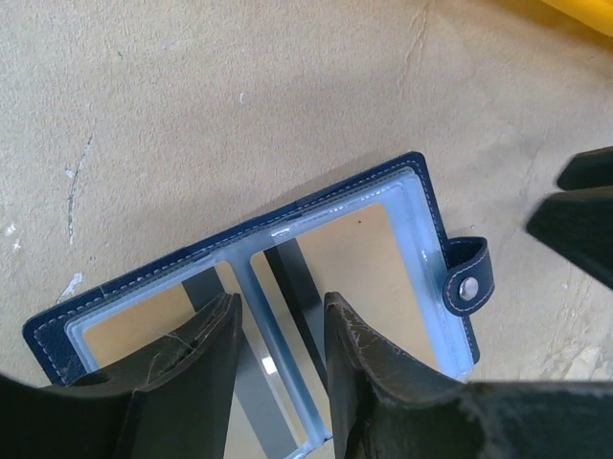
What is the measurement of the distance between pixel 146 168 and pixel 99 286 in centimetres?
4.3

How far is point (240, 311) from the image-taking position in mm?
143

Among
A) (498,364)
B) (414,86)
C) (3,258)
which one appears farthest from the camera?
(498,364)

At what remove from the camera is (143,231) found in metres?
0.142

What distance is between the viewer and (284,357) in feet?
0.539

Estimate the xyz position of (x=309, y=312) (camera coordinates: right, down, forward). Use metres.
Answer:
(0.001, 0.033, 0.166)

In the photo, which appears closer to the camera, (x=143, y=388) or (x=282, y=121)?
(x=143, y=388)

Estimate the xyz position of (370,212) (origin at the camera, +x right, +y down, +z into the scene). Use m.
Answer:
(0.026, -0.007, 0.169)

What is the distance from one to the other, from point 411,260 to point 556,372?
0.451ft

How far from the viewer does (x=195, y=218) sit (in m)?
0.149

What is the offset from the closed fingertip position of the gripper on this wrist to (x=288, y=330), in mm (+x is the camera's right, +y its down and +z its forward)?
(2, 14, 16)

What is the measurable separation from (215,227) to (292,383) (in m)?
0.071

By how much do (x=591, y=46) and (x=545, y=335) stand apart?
0.518ft

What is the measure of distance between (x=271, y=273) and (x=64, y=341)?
0.074m

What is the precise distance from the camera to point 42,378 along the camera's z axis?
0.444ft

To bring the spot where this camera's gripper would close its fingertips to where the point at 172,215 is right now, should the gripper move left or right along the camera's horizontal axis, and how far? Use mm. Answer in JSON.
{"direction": "left", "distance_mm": 38}

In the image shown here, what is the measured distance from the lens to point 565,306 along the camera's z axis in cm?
23.4

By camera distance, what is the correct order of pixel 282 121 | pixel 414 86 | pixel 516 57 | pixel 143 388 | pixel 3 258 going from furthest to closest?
pixel 516 57 → pixel 414 86 → pixel 282 121 → pixel 3 258 → pixel 143 388

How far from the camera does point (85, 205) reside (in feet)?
0.441

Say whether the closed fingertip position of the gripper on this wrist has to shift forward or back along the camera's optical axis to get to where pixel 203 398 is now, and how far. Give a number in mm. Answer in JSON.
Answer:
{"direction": "back", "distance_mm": 58}

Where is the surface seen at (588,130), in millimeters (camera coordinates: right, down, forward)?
(154, -54, 224)

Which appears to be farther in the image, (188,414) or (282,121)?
(282,121)

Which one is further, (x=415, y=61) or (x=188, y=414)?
(x=415, y=61)

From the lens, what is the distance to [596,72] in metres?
0.221

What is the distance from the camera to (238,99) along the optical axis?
15.0 cm

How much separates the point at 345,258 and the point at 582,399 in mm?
136

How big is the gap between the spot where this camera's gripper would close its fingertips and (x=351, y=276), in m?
0.036
